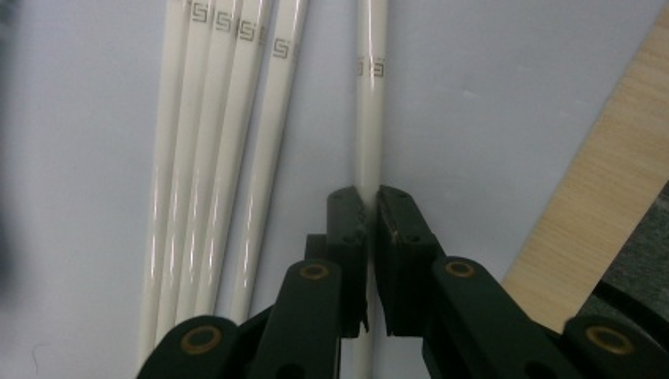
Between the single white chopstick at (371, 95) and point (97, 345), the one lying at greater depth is point (97, 345).
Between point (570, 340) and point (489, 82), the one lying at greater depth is point (489, 82).
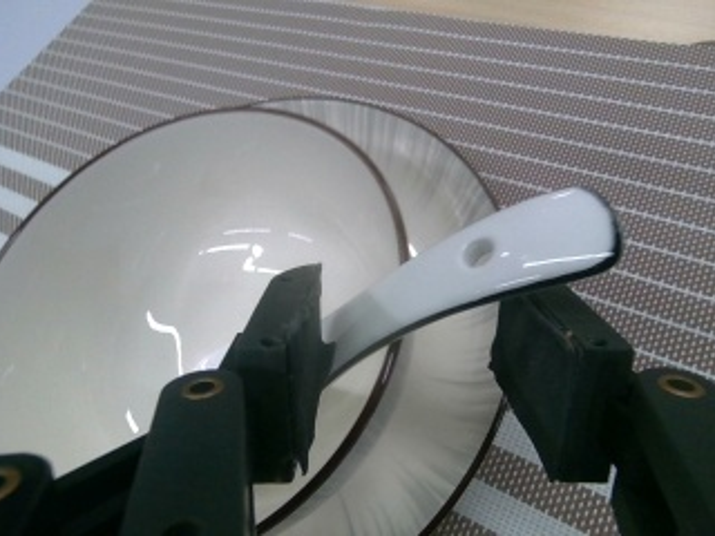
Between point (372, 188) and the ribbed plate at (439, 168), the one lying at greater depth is the ribbed plate at (439, 168).
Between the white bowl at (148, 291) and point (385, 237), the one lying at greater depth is the white bowl at (148, 291).
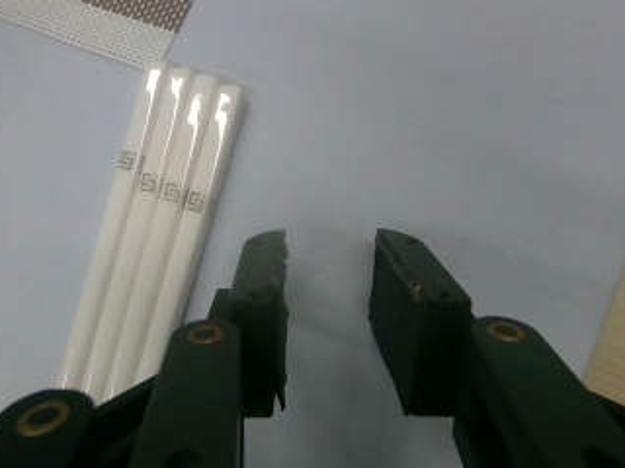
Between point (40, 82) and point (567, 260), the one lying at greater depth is point (40, 82).
